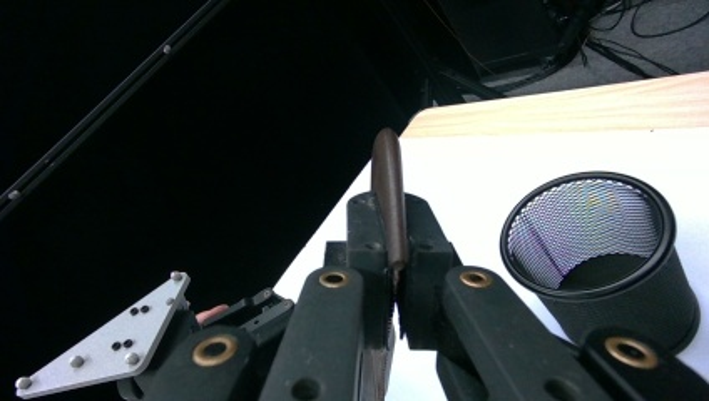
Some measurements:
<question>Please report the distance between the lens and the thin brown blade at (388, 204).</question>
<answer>0.093 m.</answer>
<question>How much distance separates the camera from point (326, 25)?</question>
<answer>1.354 m.</answer>
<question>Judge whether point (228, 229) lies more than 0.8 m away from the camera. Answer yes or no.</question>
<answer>Yes.</answer>
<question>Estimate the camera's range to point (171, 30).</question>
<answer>1.033 m.</answer>
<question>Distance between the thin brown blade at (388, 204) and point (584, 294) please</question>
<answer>0.153 m.</answer>
